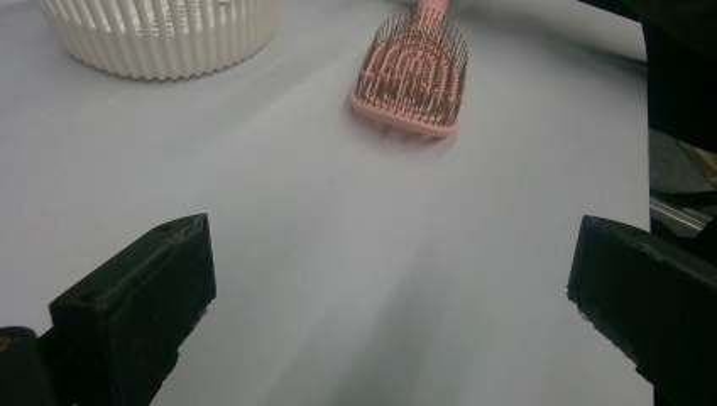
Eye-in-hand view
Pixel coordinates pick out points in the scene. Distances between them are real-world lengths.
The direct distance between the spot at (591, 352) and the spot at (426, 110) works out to 6.2 inches.
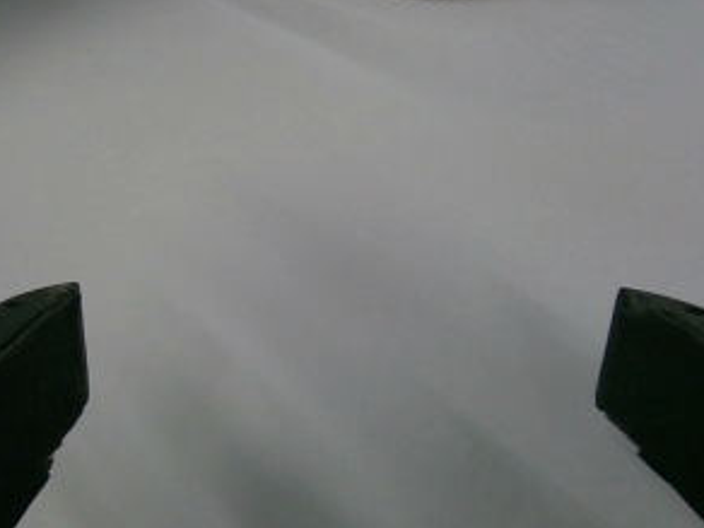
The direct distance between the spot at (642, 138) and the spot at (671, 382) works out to 4.8 inches.
